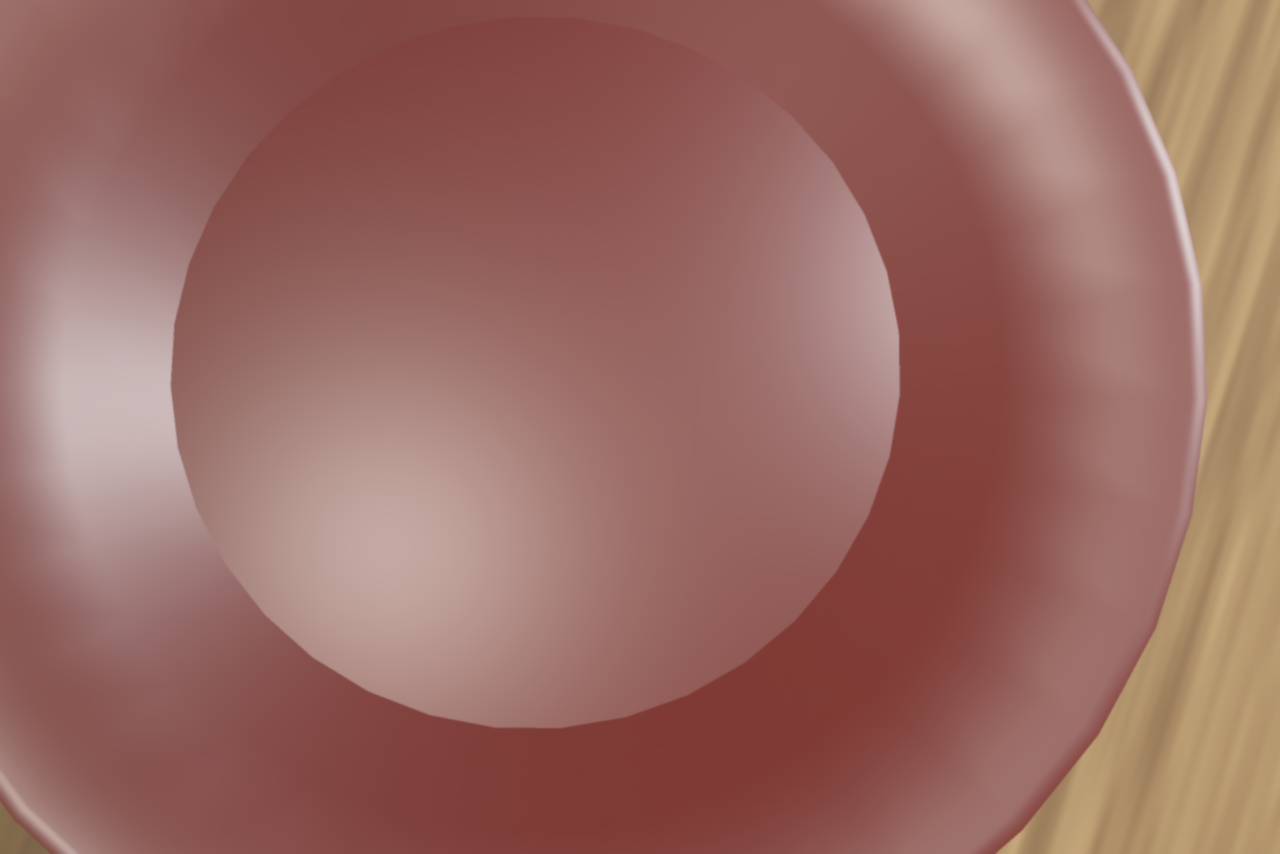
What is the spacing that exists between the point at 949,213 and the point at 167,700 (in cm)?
15.5

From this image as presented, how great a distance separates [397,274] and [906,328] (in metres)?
0.09

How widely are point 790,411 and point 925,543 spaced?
1.27 inches

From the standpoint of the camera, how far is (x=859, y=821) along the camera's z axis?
0.28 m

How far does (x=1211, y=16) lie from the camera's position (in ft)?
1.05

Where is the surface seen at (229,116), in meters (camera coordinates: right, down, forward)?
(-0.072, -0.055, 0.309)

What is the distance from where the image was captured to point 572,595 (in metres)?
0.30

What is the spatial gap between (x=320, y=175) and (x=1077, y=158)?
131 millimetres

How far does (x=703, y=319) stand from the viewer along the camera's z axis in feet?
1.00

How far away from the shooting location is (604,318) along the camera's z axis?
0.999 ft

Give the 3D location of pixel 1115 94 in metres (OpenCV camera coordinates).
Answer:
(0.080, -0.056, 0.293)

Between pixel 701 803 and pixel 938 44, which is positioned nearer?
pixel 701 803

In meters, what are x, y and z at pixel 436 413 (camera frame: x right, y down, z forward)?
(-0.035, -0.002, 0.301)

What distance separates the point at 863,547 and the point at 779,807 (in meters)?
0.05

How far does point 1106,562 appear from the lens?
28.1cm

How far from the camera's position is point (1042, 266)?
296 millimetres

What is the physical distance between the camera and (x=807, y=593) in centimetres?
29.6

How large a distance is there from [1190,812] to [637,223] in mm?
137

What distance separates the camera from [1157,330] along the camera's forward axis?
287 mm
